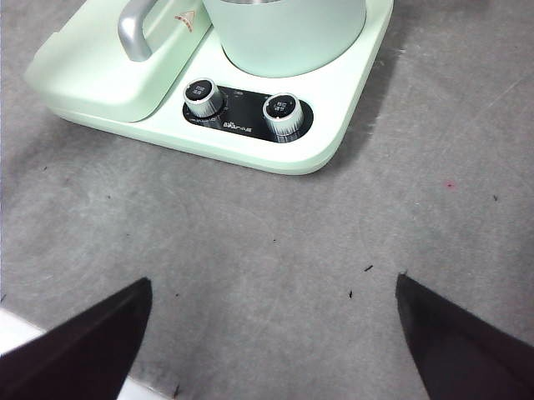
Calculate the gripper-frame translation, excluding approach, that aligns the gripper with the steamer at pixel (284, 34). right by 0.9 cm / up by 8.7 cm
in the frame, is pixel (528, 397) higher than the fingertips no
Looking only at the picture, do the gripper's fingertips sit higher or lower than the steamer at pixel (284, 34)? lower
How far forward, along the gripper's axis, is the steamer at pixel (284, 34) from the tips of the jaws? 25.1 cm
